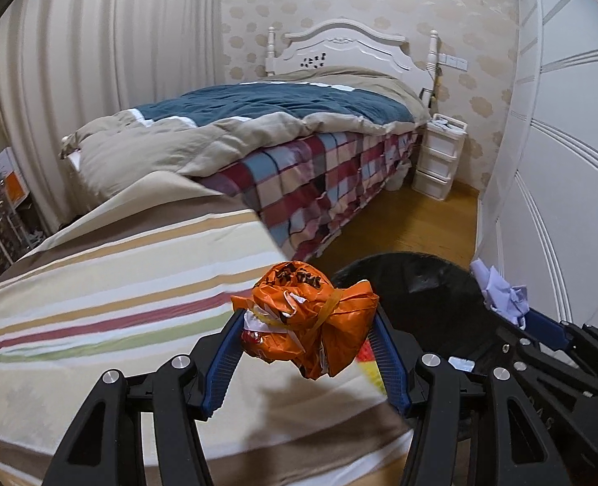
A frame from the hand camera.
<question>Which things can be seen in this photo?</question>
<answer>A bed with a quilt, a striped cloth, a crumpled wrapper in a gripper, a trash bin, curtains and a small white drawer unit are in view.</answer>
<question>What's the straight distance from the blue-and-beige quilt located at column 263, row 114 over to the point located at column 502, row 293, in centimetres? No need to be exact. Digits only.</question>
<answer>51</answer>
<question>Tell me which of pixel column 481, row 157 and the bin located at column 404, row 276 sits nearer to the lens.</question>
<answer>bin located at column 404, row 276</answer>
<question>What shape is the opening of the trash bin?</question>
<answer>Round</answer>
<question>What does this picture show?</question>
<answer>Black gripper jaws hold a crumpled orange wrapper near a black-lined trash bin in a bedroom with a bed in the background.</answer>
